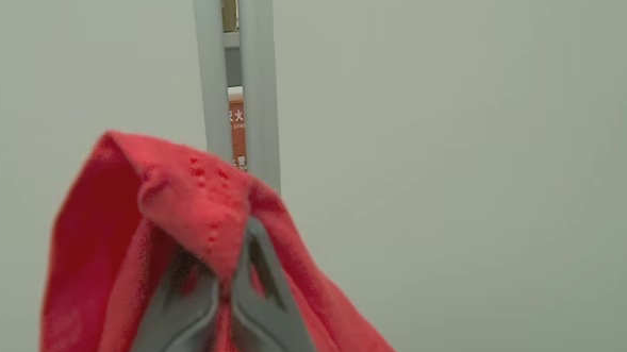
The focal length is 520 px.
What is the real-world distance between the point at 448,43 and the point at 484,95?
9.2 centimetres

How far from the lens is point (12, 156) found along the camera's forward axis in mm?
492

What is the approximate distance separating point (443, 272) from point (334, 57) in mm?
346

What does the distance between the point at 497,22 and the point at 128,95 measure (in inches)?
19.01

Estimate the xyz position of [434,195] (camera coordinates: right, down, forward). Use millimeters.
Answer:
(158, 26, 741)

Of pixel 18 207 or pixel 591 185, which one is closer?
pixel 18 207

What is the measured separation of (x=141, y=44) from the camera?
536mm

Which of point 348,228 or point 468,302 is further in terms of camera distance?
point 468,302

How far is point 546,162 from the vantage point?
825 mm

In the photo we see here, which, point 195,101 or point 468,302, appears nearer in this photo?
point 195,101

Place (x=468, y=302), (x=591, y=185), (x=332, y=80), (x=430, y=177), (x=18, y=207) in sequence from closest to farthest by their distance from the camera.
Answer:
(x=18, y=207)
(x=332, y=80)
(x=430, y=177)
(x=468, y=302)
(x=591, y=185)

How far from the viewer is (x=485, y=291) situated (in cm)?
82.2

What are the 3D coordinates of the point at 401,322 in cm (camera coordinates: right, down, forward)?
(12.1, 20.7, 75.9)

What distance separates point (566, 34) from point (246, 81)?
18.51 inches

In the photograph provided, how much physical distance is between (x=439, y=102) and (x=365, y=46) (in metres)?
0.131

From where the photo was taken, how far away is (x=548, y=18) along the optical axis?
77.5 centimetres

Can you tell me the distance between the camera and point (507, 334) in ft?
2.827

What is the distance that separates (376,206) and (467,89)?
0.193m

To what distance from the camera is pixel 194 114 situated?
57.8cm

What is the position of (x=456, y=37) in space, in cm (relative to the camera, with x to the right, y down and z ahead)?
(17.4, -17.2, 70.8)

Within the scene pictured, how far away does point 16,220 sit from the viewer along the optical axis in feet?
1.655

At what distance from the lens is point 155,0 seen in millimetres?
536

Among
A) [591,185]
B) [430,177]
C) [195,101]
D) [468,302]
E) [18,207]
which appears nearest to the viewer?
[18,207]
